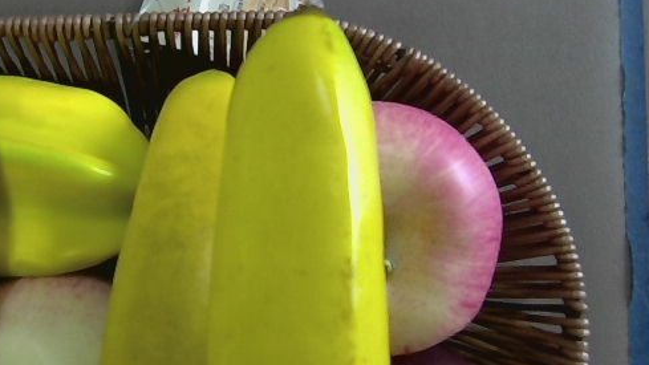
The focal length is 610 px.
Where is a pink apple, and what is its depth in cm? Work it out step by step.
Location: (438, 186)
Opposite edges: (434, 115), (450, 335)
Apparent size = √((450 - 434)² + (335 - 115)²) = 221 px
True size ≈ 6.7 cm
Distance = focal length · true size / apparent size = 610 · 6.7 / 221 = 18.5 cm
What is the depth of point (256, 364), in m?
0.12
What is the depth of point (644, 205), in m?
0.26
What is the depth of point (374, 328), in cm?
12.2
